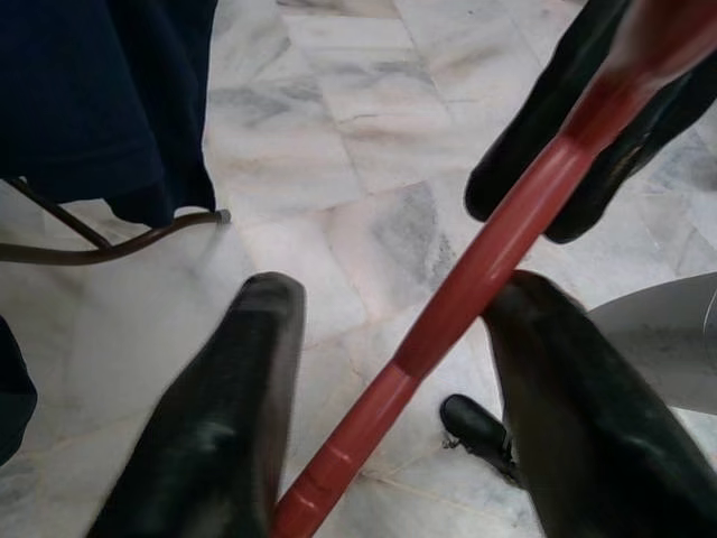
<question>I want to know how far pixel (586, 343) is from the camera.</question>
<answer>7.3 cm</answer>
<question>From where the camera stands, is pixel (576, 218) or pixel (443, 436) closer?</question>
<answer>pixel (576, 218)</answer>
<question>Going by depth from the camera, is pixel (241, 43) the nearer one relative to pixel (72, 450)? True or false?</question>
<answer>false</answer>
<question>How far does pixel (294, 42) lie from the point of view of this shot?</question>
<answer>112.4 cm</answer>
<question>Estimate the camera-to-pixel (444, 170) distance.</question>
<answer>98.7 cm</answer>
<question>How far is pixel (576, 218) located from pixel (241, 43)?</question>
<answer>116.4 cm</answer>
